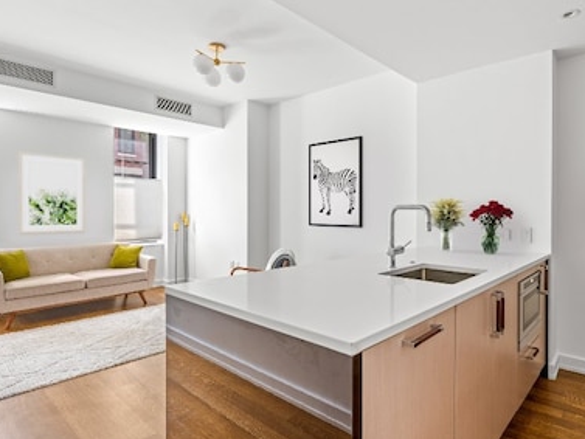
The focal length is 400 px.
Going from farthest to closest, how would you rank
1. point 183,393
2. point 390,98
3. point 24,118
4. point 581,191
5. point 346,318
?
1. point 24,118
2. point 390,98
3. point 581,191
4. point 183,393
5. point 346,318

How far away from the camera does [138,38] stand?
3518 mm

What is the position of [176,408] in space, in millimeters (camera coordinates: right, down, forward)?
(-438, 737, 1614)

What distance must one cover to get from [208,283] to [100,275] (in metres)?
3.91

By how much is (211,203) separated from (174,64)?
233cm

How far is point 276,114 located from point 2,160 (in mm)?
3334

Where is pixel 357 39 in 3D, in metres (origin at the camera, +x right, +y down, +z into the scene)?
(0.47, -1.26, 2.74)

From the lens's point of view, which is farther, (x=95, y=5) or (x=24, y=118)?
(x=24, y=118)

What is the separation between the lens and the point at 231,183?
558 centimetres

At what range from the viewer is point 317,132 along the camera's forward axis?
478cm

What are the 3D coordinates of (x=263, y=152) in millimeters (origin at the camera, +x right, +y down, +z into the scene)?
(-349, -893, 5400)

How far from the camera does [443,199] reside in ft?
10.7

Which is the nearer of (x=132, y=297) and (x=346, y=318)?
(x=346, y=318)

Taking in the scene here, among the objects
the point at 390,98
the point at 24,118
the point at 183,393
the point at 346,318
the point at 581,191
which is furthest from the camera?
the point at 24,118

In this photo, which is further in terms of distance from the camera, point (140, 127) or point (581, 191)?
point (140, 127)

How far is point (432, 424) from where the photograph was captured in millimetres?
1275

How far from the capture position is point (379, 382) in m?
1.04

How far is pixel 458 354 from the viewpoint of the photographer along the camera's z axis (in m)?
1.42

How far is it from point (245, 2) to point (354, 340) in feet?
8.69

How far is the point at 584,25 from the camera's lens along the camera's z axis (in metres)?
2.32

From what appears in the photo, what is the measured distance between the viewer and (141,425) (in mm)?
2402

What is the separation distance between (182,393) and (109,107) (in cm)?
402

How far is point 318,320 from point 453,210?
218 centimetres
